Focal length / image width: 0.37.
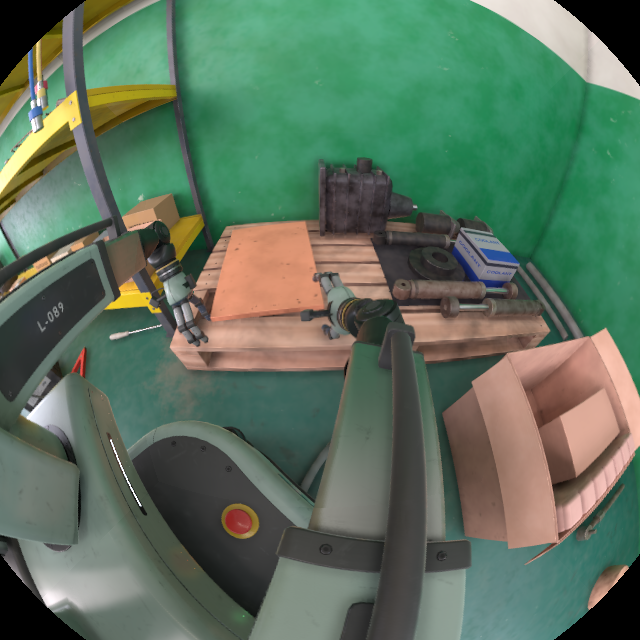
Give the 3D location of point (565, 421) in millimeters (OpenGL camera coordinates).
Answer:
(451, -186, -241)

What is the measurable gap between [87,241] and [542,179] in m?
2.353

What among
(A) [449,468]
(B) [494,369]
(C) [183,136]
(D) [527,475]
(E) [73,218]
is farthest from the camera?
(E) [73,218]

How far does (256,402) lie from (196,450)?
31.4 centimetres

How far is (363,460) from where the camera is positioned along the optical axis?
11.3 centimetres

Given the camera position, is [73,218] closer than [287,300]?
No

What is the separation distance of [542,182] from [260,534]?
165.5cm

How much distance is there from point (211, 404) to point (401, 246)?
2.668 feet

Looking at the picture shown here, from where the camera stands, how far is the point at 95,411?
0.178m

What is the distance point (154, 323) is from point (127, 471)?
0.723m

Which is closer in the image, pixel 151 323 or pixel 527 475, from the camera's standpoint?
pixel 527 475

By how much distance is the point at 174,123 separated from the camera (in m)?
0.574

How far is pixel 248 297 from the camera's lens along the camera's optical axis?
0.623 meters

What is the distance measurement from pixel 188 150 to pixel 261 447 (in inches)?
40.14

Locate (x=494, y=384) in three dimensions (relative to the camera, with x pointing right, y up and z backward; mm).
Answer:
(305, -113, -330)

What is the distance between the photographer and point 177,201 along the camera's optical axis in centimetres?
83.9

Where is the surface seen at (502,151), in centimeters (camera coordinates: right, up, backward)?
(81.5, 75.2, -65.2)

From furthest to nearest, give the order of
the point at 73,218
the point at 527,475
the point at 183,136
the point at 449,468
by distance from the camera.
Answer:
the point at 73,218, the point at 183,136, the point at 449,468, the point at 527,475

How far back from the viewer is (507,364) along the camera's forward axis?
0.313 m

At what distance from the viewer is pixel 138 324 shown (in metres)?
0.736

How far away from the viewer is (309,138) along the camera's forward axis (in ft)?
2.309

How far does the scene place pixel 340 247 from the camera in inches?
31.96

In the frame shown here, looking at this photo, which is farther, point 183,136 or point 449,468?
point 183,136
